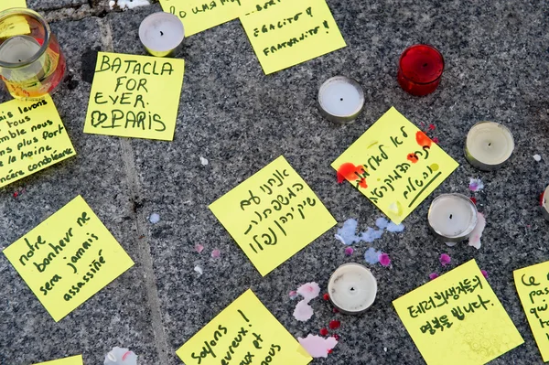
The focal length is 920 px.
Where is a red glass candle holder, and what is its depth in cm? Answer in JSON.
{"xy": [420, 69], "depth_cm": 80.0}
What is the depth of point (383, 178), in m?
0.784
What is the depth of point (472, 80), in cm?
81.9
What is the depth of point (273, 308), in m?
0.762
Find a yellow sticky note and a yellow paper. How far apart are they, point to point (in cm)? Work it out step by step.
Yellow sticky note: at (273, 215), depth ≈ 77.6 cm
Yellow paper: at (394, 165), depth ≈ 78.6 cm
Gap in the image plane ≈ 11.3 cm
Depth gap = 78.6 - 77.6 = 1.0 cm
Straight-line distance = sqrt(gap in the image plane^2 + depth gap^2) = sqrt(11.3^2 + 1.0^2) = 11.3 cm
